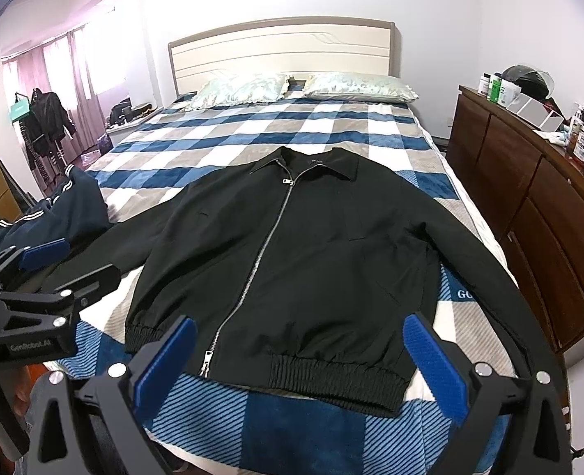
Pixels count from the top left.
**Question:** Can you tell me whether the spot at pixel (387, 307) or the spot at pixel (250, 116) is closer to the camera?
**Answer:** spot at pixel (387, 307)

**Question:** Which is nearer to us in this shot, the spot at pixel (129, 94) or the spot at pixel (313, 168)?
**Answer:** spot at pixel (313, 168)

**Question:** Please determine how far apart the spot at pixel (129, 94) and the spot at pixel (250, 116) are. Measure in cm.
**Answer:** 172.6

**Question:** Along the viewing direction, how far away is the spot at pixel (407, 391)? Measure in cm.
**Answer:** 25.6

**Question:** Estimate, in the real 3D scene, the distance from the spot at pixel (387, 307) to the spot at pixel (204, 299). Measure in cm.
**Answer:** 28.6

